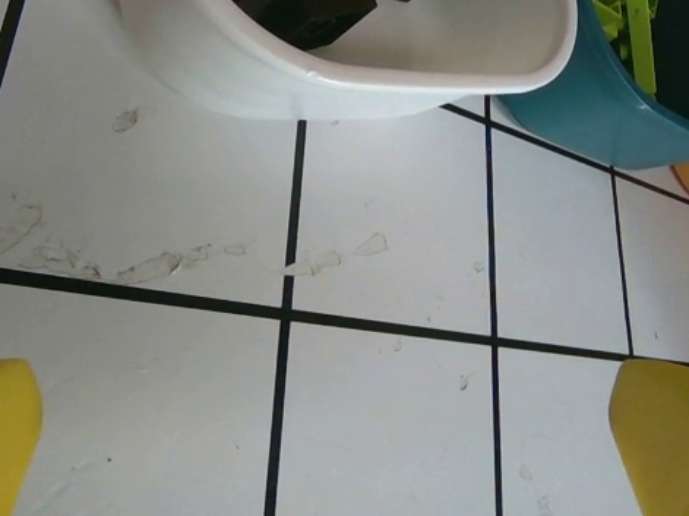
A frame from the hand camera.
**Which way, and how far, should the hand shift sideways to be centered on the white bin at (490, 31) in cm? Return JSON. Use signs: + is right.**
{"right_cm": 6.9}

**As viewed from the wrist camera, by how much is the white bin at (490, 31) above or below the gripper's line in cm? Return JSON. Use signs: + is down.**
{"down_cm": -2.1}

